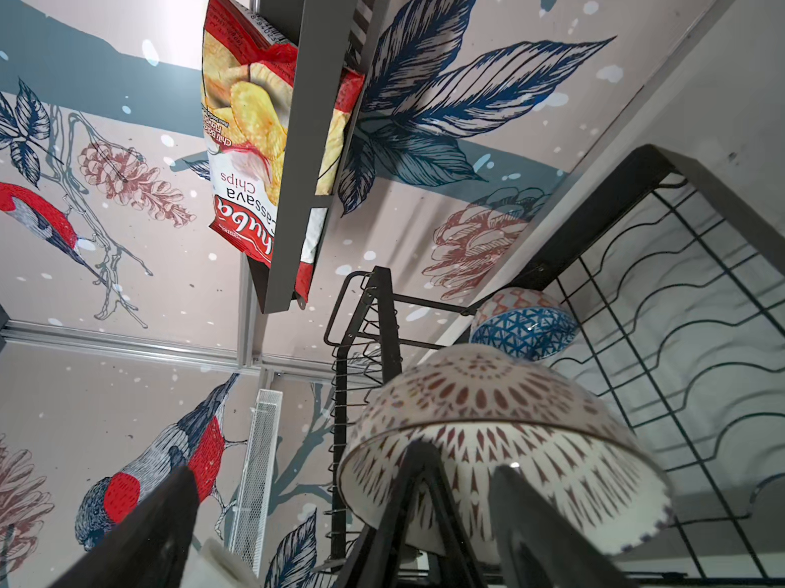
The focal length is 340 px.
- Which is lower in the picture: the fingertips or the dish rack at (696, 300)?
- In the picture, the fingertips appear lower than the dish rack at (696, 300).
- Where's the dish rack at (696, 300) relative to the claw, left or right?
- To bring the tool in line with the dish rack at (696, 300), nudge it right.
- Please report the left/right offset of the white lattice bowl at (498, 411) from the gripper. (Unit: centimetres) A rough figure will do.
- Laterally, the white lattice bowl at (498, 411) lies away from the gripper tips by 4 centimetres right.
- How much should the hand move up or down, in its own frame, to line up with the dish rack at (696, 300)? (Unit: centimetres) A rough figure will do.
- In the gripper's frame, the vertical correction needed to align with the dish rack at (696, 300) is 4 centimetres down.
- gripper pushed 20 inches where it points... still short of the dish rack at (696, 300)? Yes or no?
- No.
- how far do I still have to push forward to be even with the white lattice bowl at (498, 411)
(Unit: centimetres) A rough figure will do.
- Moving straight along its axis, the tool tip reaches the level of the white lattice bowl at (498, 411) after 1 centimetre.
